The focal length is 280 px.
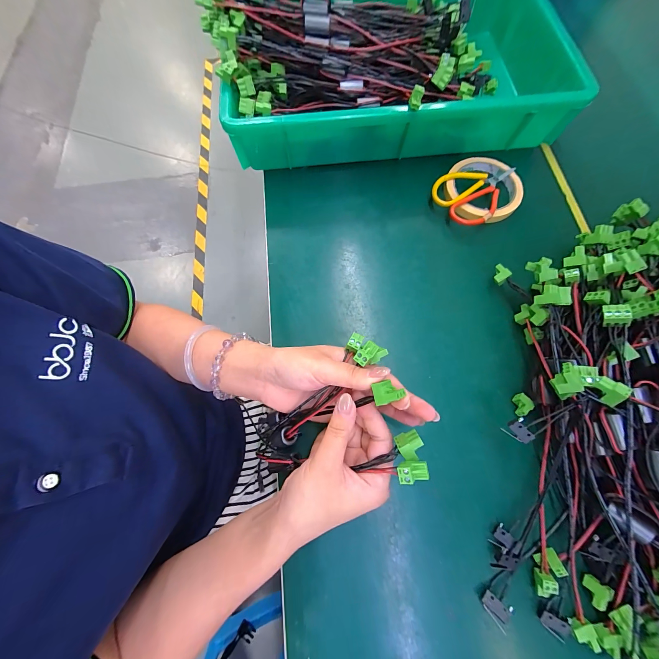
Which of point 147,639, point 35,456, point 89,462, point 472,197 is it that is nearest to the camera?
point 35,456

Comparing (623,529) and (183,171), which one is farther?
(183,171)

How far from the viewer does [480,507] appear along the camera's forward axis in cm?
25.5

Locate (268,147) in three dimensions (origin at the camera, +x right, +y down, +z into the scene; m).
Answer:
(-0.076, -0.225, 0.344)

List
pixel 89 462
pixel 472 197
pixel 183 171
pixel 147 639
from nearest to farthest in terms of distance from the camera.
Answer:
pixel 89 462, pixel 147 639, pixel 472 197, pixel 183 171

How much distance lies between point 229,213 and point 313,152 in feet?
3.826

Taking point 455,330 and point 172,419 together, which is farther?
point 455,330

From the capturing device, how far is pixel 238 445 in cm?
40.3

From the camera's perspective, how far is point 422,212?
0.365m

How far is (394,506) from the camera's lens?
25.8 cm

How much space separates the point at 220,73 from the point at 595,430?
20.51 inches

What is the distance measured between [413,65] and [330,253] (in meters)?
0.251

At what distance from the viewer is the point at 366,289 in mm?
329

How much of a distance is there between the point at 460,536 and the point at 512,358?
17.9cm

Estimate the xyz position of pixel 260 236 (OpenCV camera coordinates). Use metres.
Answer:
(-0.324, -0.436, 1.306)

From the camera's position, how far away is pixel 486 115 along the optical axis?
327 millimetres

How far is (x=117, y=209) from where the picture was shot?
1401mm

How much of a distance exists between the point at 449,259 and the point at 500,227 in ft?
0.278

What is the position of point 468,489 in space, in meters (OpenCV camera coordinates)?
(0.131, 0.151, 0.263)

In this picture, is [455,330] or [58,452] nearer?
[58,452]

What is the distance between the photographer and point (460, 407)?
282 mm

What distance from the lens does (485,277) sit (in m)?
0.327

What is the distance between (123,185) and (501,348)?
192.0 centimetres
